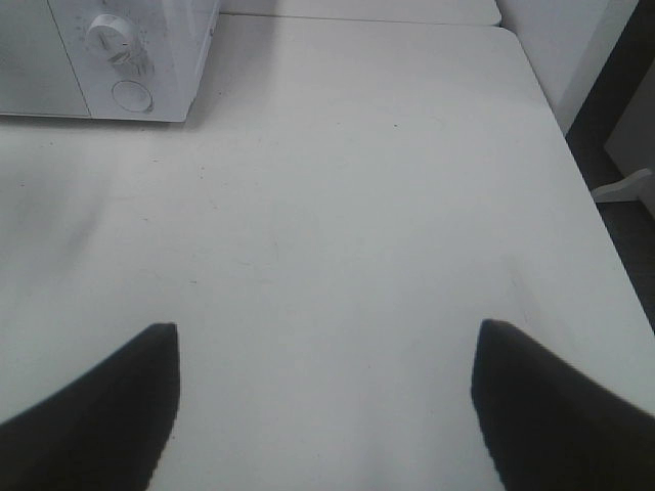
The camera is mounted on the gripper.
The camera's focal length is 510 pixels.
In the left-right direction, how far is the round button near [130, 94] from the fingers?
Looks like 7.0 inches to the left.
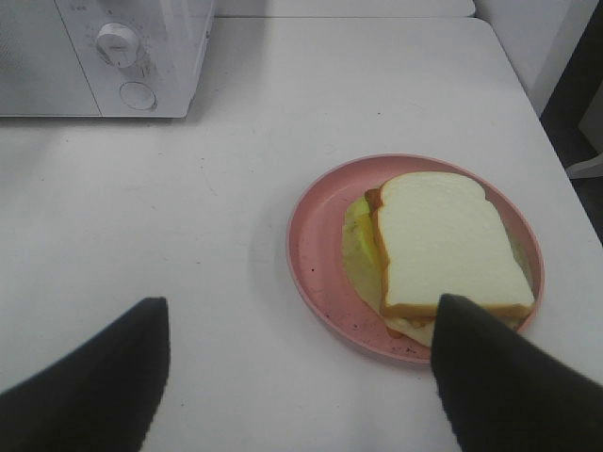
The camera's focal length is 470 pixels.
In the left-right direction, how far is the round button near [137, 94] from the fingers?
Looks like 6.4 inches to the left.
